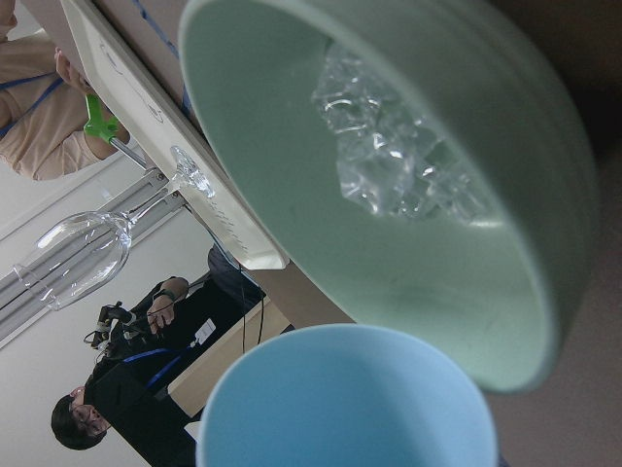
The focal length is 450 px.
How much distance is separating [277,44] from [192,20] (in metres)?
0.04

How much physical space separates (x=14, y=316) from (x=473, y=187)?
64.0cm

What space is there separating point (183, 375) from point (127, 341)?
229 mm

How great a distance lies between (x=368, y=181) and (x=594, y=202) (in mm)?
94

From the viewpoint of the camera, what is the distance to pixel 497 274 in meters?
0.15

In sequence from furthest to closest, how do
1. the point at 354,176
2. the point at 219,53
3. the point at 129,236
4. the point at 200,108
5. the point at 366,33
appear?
the point at 129,236, the point at 354,176, the point at 200,108, the point at 219,53, the point at 366,33

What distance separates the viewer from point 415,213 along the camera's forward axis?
0.589 ft

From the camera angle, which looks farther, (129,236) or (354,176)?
(129,236)

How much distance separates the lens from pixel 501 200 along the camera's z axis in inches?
3.07

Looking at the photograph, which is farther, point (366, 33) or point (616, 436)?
point (616, 436)

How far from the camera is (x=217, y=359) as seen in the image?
49.85 inches

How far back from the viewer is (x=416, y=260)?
18.1cm

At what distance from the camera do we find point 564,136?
96mm

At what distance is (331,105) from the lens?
0.17 m

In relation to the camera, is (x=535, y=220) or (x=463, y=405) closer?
(x=535, y=220)

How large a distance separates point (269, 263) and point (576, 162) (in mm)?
407

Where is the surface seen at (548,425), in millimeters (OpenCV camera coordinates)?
(136, 109, 258)

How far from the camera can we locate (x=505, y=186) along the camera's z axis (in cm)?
7.9

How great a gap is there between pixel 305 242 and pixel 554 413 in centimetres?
16.9

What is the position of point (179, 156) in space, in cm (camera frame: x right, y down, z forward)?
(-14.6, -8.8, 50.0)

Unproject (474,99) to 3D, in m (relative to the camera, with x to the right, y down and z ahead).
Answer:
(0.029, -0.024, 0.081)

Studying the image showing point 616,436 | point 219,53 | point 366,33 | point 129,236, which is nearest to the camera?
point 366,33

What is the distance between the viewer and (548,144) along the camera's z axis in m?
0.09
